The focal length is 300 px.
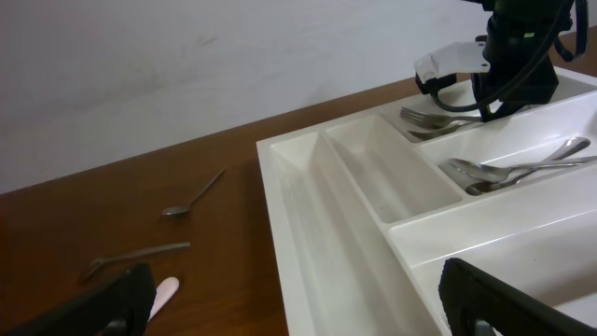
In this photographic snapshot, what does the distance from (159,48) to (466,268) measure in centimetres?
56.5

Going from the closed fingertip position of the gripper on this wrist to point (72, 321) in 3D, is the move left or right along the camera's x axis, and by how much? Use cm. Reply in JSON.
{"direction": "left", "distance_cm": 4.7}

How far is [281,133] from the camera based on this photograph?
1.806 ft

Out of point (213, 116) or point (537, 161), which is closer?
point (537, 161)

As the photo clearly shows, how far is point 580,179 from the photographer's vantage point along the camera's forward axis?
268mm

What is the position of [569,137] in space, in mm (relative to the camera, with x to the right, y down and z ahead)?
(331, -38, 367)

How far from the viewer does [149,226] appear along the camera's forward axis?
1.340 feet

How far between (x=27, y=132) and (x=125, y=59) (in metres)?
0.23

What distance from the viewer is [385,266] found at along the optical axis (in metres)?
0.25

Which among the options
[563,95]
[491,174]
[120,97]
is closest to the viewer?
[491,174]

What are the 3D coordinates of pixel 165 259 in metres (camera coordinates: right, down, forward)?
(-0.156, 0.106, 0.350)

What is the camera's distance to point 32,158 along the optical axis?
1.860 ft

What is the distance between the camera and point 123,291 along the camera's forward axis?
0.261 ft

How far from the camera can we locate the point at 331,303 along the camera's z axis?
0.858 feet

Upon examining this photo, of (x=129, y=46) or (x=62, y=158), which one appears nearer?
(x=129, y=46)

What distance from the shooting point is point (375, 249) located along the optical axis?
27.0 cm

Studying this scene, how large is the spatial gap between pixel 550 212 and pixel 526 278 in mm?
76

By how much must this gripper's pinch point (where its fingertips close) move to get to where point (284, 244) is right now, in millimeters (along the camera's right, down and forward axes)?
(-12, 30, 163)

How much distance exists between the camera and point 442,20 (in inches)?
22.64

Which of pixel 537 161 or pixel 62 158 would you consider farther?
pixel 62 158

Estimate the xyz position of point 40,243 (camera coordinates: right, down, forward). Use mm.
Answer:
(-374, 107, 433)

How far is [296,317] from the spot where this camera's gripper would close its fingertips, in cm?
12.3

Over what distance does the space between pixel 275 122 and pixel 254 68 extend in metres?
0.11

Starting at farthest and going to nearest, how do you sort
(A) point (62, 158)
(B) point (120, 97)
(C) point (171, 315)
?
(A) point (62, 158), (B) point (120, 97), (C) point (171, 315)

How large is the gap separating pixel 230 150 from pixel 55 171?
0.36 m

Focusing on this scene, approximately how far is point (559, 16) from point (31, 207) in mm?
774

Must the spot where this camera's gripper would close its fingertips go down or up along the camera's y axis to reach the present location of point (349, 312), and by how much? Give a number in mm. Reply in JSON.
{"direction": "down", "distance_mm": 86}
